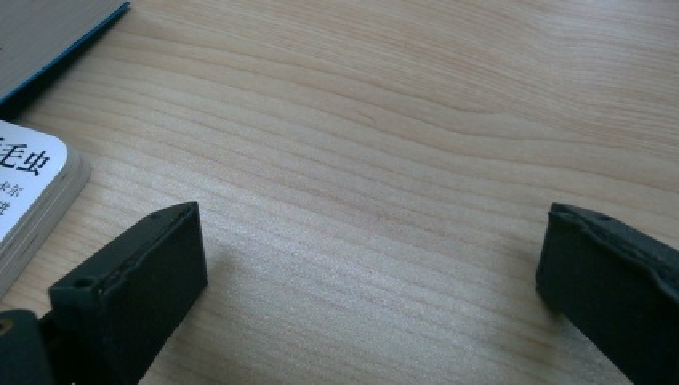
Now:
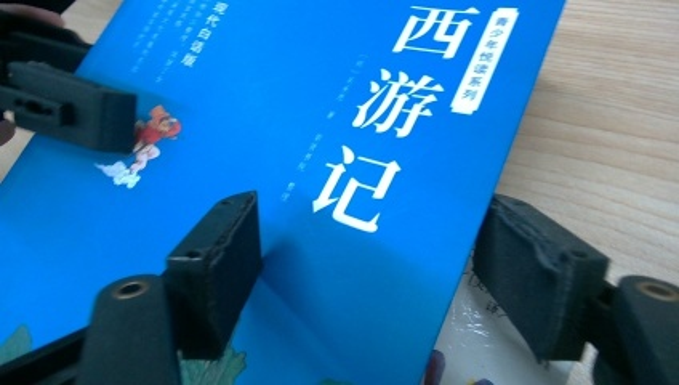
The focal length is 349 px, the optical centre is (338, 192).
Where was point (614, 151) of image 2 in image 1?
[157, 64]
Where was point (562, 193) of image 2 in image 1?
[102, 100]
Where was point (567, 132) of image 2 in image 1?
[126, 49]
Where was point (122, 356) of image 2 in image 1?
on the gripper
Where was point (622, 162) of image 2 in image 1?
[159, 72]
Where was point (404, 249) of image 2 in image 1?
out of view
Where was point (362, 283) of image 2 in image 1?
out of view
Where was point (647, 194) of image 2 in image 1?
[168, 96]
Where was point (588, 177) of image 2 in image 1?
[129, 85]
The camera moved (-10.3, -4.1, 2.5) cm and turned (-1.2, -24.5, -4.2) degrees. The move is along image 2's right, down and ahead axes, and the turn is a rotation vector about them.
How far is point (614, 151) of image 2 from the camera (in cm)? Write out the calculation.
Match in image 1: (157, 64)
Lens distortion: small
Without the rotation = (157, 64) rotated by (1.2, 24.5, 4.2) degrees = (328, 63)
Shift in x = 328 - 614 = -286 px
Pixels from centre = 328 - 338 = -10 px
Depth = (focal length * move right - pixels from centre * move ahead) / shift = (349 * (-10.3) - (-10) * 2.5) / (-286) = (-3594.7 - (-25)) / (-286) = -3569.7 / (-286) = 12.5 cm
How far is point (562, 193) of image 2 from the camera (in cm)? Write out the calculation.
Match in image 1: (102, 100)
Lens distortion: small
Without the rotation = (102, 100) rotated by (1.2, 24.5, 4.2) degrees = (284, 98)
Shift in x = 284 - 562 = -278 px
Pixels from centre = 284 - 338 = -54 px
Depth = (focal length * move right - pixels from centre * move ahead) / shift = (349 * (-10.3) - (-54) * 2.5) / (-278) = (-3594.7 - (-135)) / (-278) = -3459.7 / (-278) = 12.4 cm
